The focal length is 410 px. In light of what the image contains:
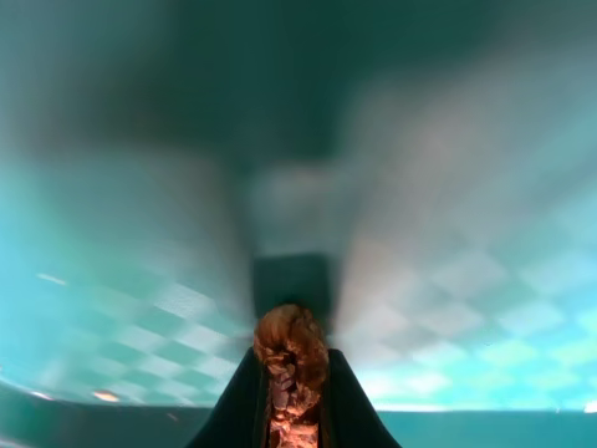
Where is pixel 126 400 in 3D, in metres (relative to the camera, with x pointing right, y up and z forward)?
(-0.061, -0.063, 0.142)

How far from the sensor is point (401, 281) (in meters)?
0.084

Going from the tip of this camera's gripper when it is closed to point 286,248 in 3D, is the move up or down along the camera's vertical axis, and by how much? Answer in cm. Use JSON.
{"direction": "up", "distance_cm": 2.9}

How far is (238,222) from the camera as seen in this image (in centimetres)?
7.4

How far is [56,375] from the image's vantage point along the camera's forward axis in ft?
0.425

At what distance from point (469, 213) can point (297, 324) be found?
0.039 m

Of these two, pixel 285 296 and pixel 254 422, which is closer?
pixel 254 422

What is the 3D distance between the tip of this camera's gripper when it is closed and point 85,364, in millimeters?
69

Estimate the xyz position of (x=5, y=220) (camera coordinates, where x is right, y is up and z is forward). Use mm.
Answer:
(-57, 1, 77)

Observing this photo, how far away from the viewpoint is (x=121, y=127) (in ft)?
0.200

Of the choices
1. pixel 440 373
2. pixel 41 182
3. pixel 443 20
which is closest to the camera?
pixel 443 20

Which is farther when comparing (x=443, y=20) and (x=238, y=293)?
(x=238, y=293)

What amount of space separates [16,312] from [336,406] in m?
0.087

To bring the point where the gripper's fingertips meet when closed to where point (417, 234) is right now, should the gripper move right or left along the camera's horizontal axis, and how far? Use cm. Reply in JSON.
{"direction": "right", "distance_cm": 2.3}

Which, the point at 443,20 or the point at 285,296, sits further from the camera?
the point at 285,296

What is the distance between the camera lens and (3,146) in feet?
0.208

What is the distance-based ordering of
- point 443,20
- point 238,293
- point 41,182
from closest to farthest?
point 443,20 < point 41,182 < point 238,293

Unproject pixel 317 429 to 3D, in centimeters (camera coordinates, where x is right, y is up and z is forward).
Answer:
(0.4, -4.4, 8.6)

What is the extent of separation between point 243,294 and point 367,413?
0.038 metres

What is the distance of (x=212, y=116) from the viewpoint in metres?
0.059

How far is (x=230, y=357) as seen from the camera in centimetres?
11.4

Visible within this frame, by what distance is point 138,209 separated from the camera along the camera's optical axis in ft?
0.237

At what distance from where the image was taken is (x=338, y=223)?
73 mm

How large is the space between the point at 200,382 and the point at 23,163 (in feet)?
0.286

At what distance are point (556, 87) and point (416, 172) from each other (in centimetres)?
2.1

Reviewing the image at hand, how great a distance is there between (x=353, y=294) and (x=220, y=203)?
3.6cm

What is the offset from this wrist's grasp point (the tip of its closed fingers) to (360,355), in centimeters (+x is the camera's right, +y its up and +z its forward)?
(1.8, -0.1, 1.3)
